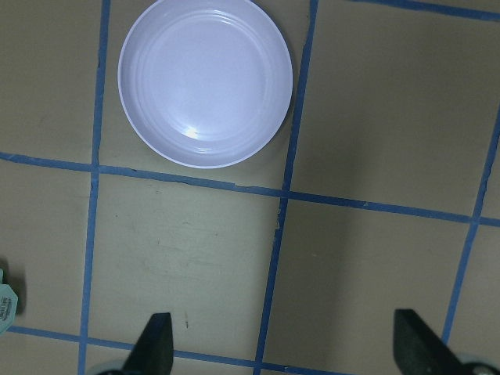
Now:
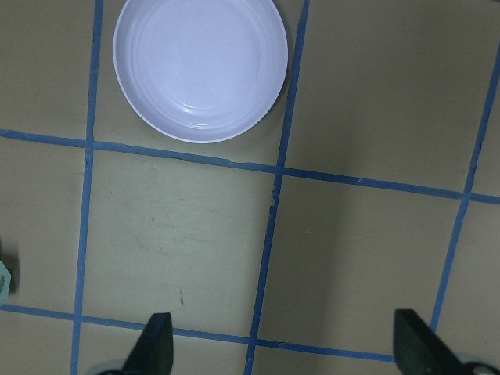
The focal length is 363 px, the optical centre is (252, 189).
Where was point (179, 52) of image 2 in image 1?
[184, 77]
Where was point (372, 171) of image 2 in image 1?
[379, 195]
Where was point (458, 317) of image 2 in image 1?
[468, 342]
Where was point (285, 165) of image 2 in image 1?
[291, 189]
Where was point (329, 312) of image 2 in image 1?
[335, 336]
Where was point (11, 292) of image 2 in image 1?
[18, 314]
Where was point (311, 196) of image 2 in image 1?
[316, 219]
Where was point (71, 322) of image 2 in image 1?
[77, 343]
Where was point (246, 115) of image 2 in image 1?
[251, 140]
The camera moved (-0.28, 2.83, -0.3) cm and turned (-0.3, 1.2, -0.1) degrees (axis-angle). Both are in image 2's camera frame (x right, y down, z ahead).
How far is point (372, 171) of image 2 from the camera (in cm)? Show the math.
Same point in image 1: (379, 195)
Lens distortion: small
Corrected for the turn = (379, 195) rotated by (0.3, -1.2, 0.1) degrees = (371, 193)
Disparity in y = 193 - 171 = 22 px
Pixels from centre = 193 - 189 = 4 px
Depth = (focal length * move down - pixels from centre * move ahead) / disparity = (363 * 2.83 - 4 * (-0.3)) / 22 = (1027.29 - (-1.2)) / 22 = 1028.49 / 22 = 46.7 cm
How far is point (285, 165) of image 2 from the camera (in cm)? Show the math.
Same point in image 1: (291, 189)
Lens distortion: small
Corrected for the turn = (291, 189) rotated by (0.3, -1.2, 0.1) degrees = (283, 187)
Disparity in y = 187 - 165 = 22 px
Pixels from centre = 187 - 189 = -2 px
Depth = (focal length * move down - pixels from centre * move ahead) / disparity = (363 * 2.83 - (-2) * (-0.3)) / 22 = (1027.29 - 0.6) / 22 = 1026.69 / 22 = 46.7 cm
